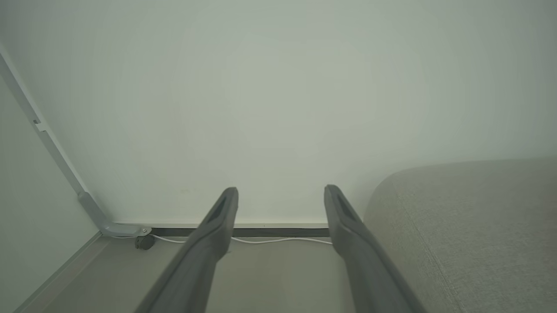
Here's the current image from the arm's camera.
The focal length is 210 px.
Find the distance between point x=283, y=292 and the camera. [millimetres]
Roughly 595mm from the viewpoint.

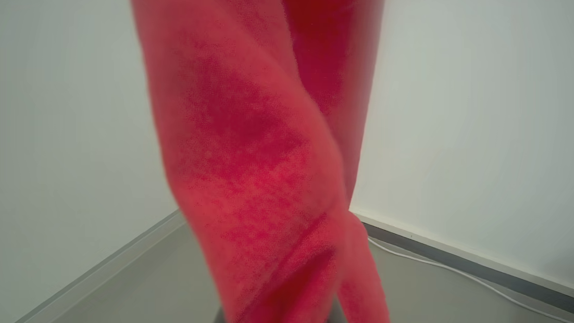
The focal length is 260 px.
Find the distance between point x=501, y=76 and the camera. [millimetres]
Roughly 428mm from the viewpoint.

